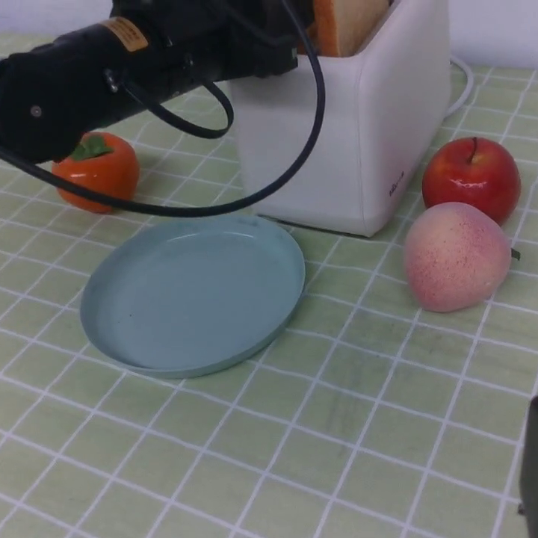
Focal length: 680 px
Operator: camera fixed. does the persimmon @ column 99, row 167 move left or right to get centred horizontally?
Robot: right
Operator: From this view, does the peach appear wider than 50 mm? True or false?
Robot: true
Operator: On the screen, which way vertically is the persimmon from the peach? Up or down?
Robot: up
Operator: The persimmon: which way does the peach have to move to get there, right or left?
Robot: left
